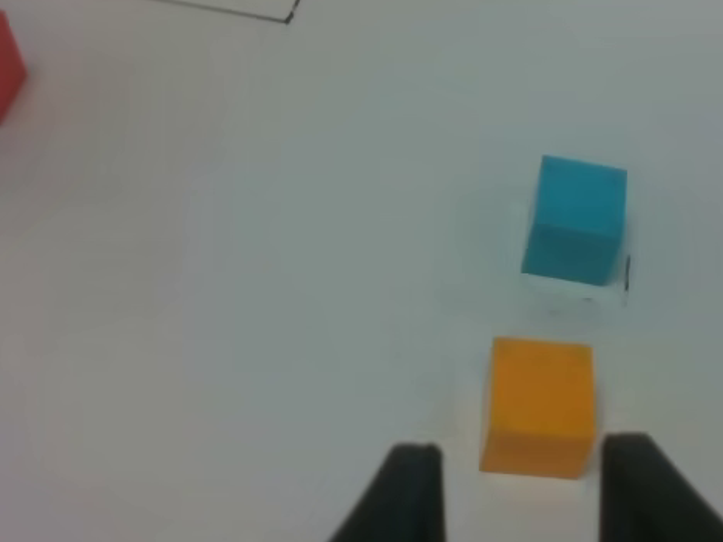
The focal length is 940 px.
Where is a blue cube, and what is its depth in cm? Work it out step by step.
Position in the image: (575, 223)
Endpoints: (568, 279), (589, 162)
Span in the image = sqrt((589 - 568)^2 + (279 - 162)^2) = 119 px
True span: about 5.5 cm
Depth = focal length * true span / span in the image = 940 * 5.5 / 119 = 43.4 cm
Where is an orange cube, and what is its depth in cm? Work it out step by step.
Position in the image: (539, 408)
Endpoints: (535, 476), (548, 341)
Span in the image = sqrt((548 - 535)^2 + (476 - 341)^2) = 136 px
True span: about 5.4 cm
Depth = focal length * true span / span in the image = 940 * 5.4 / 136 = 37.3 cm
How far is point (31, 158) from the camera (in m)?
0.449
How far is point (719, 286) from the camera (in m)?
0.450
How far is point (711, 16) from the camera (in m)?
0.584
